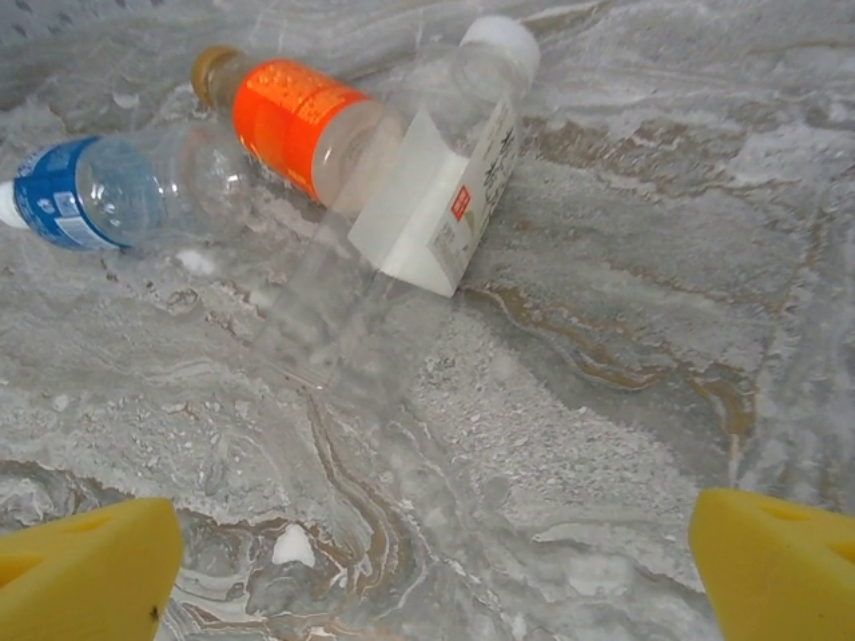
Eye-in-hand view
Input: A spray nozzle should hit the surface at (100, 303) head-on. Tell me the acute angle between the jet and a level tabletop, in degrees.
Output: approx. 90°
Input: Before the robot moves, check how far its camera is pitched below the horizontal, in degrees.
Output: approx. 63°
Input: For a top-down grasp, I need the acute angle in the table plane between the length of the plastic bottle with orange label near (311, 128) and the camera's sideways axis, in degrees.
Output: approx. 40°
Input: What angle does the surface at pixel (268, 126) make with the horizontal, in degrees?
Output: approx. 38°
